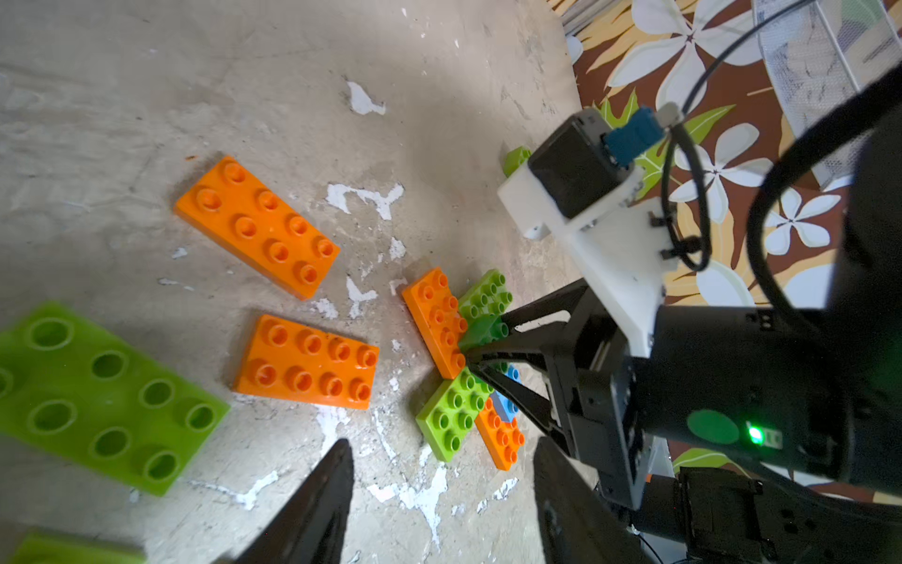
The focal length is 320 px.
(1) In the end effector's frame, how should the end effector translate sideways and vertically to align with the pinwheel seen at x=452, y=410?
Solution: 0.4 cm to the right; 7.2 cm down
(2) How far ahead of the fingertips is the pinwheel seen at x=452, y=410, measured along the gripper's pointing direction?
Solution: 8.0 cm
